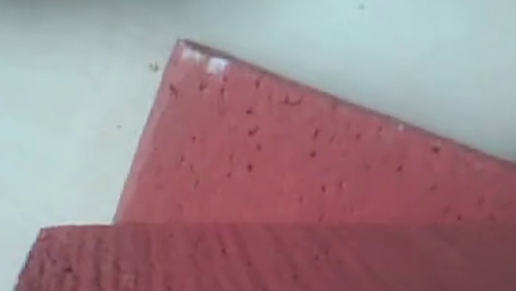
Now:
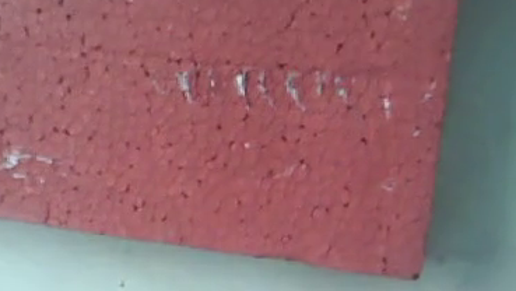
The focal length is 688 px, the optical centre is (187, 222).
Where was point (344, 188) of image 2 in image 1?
out of view
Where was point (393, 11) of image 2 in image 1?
out of view
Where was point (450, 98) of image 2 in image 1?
out of view
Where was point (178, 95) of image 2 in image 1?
out of view
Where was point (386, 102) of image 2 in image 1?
out of view
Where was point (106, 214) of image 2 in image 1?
out of view
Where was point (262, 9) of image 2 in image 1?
out of view
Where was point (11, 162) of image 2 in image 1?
out of view
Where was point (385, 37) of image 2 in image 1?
out of view
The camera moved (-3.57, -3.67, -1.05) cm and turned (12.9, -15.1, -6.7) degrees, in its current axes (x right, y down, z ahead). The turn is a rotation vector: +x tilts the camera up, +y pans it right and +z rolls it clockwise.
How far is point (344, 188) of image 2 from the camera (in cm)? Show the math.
In image 1: out of view, so can't triangulate
Depth by eye ≈ 17.2 cm
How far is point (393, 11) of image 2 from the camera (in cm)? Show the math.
In image 1: out of view, so can't triangulate
Depth by eye ≈ 16.6 cm
